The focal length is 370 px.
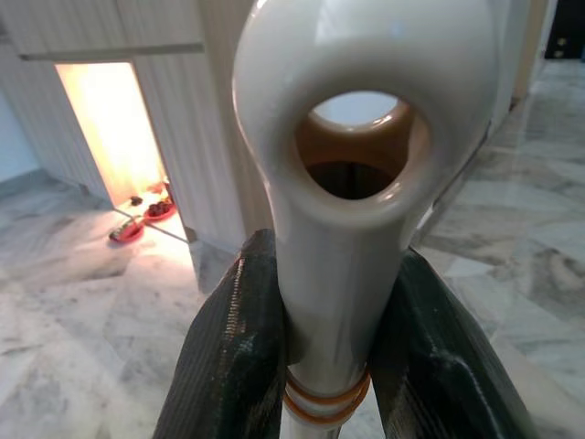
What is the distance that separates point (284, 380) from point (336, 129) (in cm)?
4.3

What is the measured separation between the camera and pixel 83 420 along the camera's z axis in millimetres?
908

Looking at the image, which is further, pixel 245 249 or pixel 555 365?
pixel 555 365

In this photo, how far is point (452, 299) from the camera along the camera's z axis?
7.0 cm

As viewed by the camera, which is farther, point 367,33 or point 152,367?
point 152,367

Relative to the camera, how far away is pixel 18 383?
1.01 metres

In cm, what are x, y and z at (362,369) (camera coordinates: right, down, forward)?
(1.5, 3.4, 8.2)

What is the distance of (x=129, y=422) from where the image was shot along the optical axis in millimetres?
893

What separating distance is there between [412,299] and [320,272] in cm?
1.8

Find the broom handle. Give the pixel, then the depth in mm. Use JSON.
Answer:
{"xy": [343, 165], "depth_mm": 63}

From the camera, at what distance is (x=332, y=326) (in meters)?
0.07

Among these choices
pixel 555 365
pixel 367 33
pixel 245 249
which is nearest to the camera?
pixel 367 33

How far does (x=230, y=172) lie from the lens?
1.13 m

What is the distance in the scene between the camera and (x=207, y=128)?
1099mm

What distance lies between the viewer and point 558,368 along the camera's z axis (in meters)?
0.89

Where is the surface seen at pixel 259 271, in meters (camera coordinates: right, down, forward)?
(-0.007, 0.011, 0.073)

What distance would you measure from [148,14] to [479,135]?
3.820 ft

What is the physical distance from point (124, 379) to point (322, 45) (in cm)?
113.4
